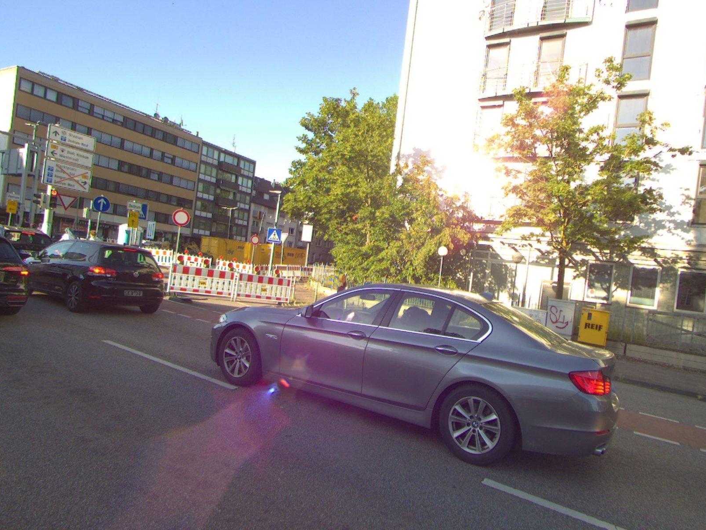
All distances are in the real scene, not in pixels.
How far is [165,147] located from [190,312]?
200 ft

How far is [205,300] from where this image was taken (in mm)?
13296

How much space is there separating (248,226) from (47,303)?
7162cm

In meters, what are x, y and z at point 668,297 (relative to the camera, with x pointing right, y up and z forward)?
(12.08, -1.17, 15.85)

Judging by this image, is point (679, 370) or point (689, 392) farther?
point (679, 370)

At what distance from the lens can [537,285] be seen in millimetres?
18451

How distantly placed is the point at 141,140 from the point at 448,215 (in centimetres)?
5534

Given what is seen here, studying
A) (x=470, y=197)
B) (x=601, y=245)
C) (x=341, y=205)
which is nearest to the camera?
(x=601, y=245)

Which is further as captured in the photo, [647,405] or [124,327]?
[124,327]

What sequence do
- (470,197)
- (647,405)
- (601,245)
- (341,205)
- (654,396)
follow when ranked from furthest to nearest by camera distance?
(341,205), (470,197), (601,245), (654,396), (647,405)

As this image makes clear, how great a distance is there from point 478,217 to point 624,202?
7.91 m

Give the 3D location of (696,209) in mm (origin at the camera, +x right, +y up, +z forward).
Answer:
(12930, 2008, 15618)

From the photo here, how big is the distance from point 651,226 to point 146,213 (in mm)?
22272

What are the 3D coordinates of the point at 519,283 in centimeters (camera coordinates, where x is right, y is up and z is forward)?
(741, -78, 1887)

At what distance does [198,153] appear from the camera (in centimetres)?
7039

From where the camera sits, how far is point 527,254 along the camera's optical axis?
1677cm

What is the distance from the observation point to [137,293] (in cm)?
960

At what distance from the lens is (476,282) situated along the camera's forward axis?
19.9m

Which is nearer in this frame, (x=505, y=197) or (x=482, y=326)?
(x=482, y=326)

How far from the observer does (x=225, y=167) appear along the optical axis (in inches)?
2916

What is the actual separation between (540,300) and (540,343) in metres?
13.6

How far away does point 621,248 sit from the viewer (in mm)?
14135

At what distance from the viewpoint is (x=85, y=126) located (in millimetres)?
56556
